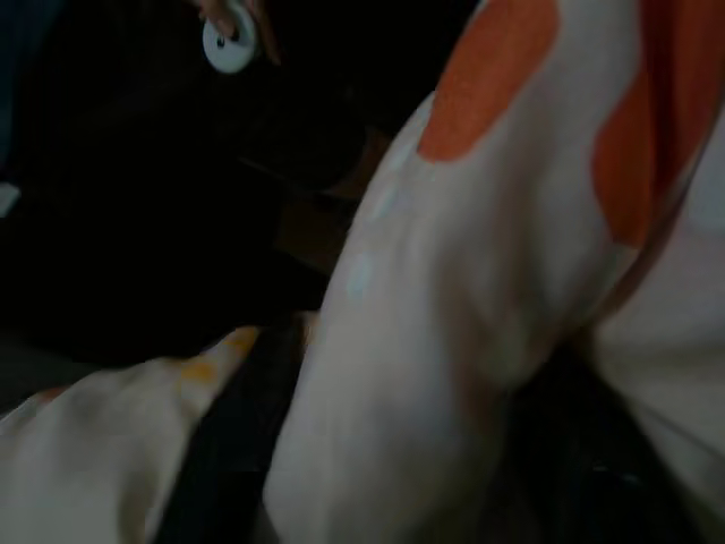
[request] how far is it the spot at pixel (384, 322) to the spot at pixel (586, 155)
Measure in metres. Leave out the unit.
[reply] 0.04
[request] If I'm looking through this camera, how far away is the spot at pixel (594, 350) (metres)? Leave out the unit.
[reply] 0.07
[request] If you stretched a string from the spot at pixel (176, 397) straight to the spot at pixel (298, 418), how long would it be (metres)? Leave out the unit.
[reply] 0.06
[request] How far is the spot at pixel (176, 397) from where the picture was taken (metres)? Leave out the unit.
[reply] 0.11
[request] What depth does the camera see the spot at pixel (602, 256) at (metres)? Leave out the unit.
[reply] 0.07
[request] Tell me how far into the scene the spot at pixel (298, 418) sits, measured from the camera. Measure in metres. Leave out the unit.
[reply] 0.07
